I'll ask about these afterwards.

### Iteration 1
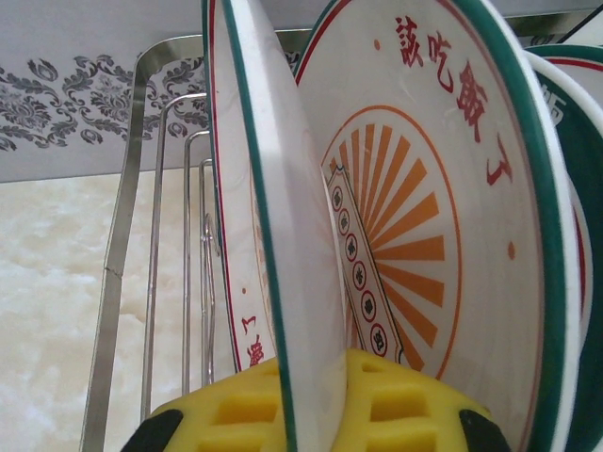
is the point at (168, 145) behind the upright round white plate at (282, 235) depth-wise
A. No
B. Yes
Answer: B
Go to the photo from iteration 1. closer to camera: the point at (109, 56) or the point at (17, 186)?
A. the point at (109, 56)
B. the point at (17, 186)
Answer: A

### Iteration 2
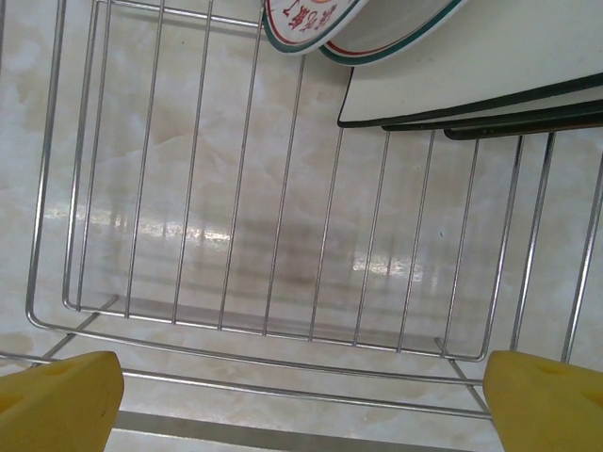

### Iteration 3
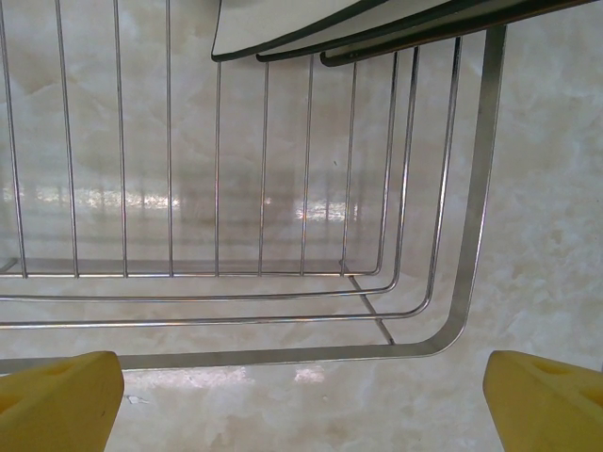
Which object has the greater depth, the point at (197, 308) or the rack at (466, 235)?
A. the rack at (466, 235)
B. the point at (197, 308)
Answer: B
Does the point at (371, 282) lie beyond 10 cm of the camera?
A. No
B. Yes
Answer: B
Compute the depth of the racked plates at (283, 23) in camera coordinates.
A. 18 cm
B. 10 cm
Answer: A
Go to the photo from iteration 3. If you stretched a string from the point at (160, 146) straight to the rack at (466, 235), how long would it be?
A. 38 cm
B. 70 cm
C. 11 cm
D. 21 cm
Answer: D
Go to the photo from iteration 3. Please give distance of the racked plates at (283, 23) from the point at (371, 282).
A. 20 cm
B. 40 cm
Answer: A
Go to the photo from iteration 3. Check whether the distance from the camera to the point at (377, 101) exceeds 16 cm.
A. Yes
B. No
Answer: A
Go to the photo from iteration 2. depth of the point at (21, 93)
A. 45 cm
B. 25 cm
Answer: B
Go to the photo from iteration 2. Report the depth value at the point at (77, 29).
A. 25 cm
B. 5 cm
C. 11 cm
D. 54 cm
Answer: A
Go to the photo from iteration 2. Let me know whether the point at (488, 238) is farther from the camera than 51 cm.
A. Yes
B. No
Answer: B
